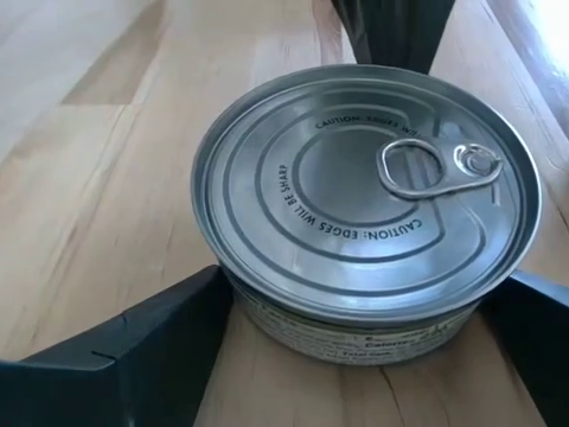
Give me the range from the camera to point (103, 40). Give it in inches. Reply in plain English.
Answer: The camera is separated from point (103, 40) by 8.4 inches.
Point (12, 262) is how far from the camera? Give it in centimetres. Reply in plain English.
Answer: In this image, the depth of point (12, 262) is roughly 12.6 centimetres.
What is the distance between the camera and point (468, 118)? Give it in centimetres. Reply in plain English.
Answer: The camera is separated from point (468, 118) by 9.4 centimetres.
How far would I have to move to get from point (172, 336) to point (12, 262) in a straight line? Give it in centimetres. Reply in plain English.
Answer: Taking depth into account, point (172, 336) and point (12, 262) are 7.9 centimetres apart.
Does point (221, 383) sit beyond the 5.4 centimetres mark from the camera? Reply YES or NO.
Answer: YES.
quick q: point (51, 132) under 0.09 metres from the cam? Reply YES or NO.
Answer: NO.
